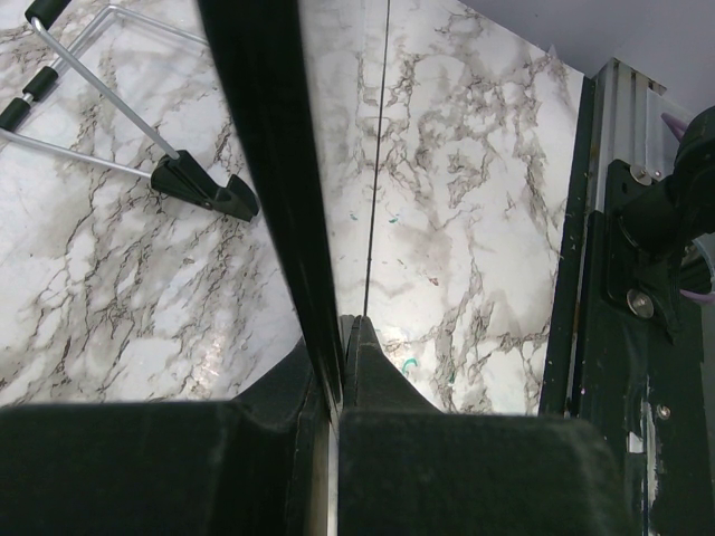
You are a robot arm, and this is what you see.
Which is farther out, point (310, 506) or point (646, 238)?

Point (646, 238).

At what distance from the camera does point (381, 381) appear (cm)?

Somewhere near 8.9 cm.

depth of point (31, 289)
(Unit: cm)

I'd say 25.6 cm.

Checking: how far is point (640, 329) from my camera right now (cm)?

Roughly 39.5 cm from the viewpoint.

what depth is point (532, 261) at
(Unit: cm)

It's about 39.4 cm away.

